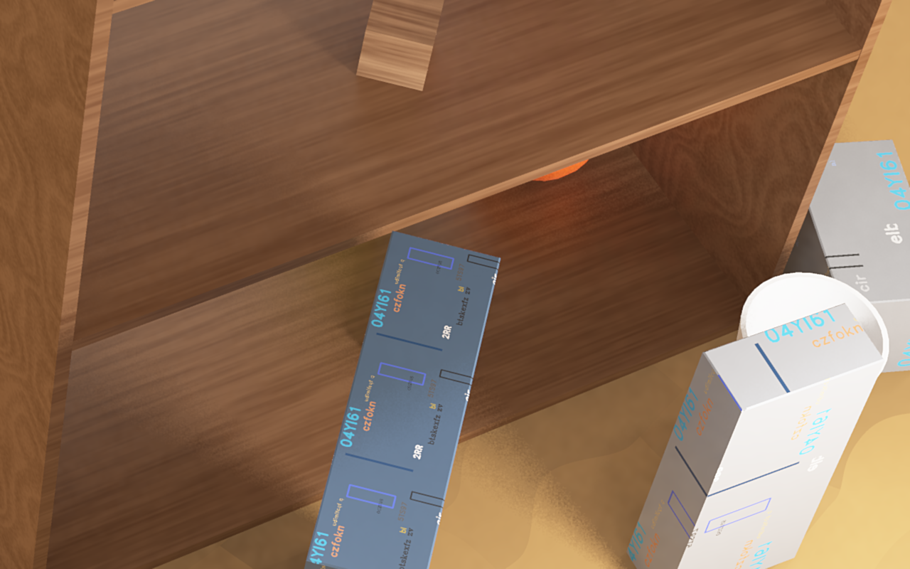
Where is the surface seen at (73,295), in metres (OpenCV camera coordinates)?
(-0.176, 0.005, 1.502)

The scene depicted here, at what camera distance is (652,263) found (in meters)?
1.933

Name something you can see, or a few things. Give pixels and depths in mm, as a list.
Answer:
- cube (399, 41): 1638 mm

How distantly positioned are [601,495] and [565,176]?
0.224m

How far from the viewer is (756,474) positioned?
1.714m

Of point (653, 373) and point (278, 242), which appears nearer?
point (278, 242)

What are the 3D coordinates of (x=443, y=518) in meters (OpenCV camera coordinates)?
(-0.007, 0.130, 1.809)

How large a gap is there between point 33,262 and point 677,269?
530mm

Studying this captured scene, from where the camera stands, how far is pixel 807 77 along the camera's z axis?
5.861 ft

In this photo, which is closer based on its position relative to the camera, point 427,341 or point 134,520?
point 427,341

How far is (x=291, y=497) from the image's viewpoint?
1791 mm

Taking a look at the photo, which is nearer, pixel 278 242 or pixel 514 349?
pixel 278 242

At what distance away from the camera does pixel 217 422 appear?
181.3 cm

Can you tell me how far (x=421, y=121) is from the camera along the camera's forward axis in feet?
5.416

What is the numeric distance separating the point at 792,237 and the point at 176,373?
36.1 centimetres

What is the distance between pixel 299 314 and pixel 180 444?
0.116 meters

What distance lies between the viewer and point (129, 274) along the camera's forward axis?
61.52 inches

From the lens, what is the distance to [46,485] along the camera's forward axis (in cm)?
162.5
